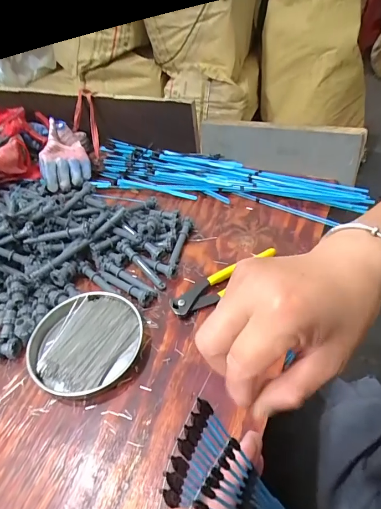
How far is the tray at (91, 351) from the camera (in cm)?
41.8
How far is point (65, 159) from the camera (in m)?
0.688
